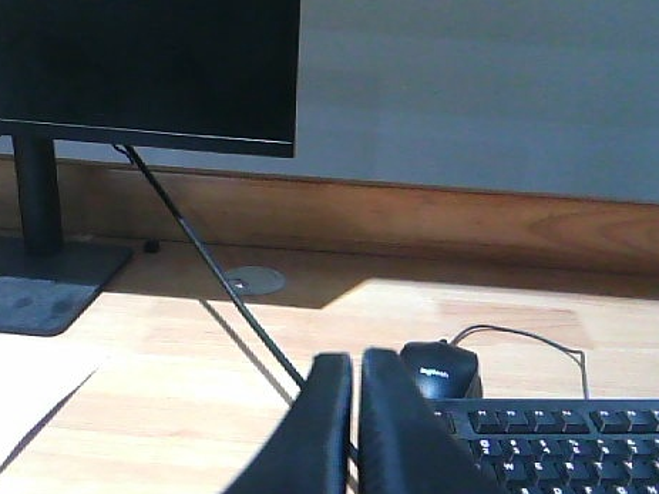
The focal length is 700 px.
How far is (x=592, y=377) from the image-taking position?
0.575 metres

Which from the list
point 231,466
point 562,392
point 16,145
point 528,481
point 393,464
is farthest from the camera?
point 16,145

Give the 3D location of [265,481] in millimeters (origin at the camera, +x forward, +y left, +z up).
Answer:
(79, 7, -26)

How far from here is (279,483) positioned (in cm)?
7.8

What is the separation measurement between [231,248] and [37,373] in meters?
0.280

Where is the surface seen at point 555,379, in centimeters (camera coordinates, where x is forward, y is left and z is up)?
(57.1, -18.3, -10.7)

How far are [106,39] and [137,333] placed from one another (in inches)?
9.49

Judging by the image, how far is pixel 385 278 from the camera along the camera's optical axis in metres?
0.727

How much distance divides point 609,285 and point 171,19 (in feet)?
1.656

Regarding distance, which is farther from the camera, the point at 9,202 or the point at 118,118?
the point at 9,202

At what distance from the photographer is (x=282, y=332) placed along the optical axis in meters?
0.620

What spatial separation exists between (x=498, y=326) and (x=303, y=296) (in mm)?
185

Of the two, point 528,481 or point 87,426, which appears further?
point 87,426

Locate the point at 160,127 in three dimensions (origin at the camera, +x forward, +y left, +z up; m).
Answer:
(0.569, 0.135, 0.096)

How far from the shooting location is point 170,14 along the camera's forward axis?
1.774 feet

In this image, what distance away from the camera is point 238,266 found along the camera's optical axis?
0.741 metres

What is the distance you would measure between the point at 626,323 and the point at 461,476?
2.100ft

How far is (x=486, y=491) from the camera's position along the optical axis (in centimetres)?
7.9

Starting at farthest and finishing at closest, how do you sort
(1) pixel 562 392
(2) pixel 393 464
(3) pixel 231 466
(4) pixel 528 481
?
(1) pixel 562 392
(3) pixel 231 466
(4) pixel 528 481
(2) pixel 393 464

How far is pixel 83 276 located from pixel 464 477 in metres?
0.651

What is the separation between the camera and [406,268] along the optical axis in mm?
755

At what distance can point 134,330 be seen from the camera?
0.610 meters

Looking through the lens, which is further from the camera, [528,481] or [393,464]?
[528,481]
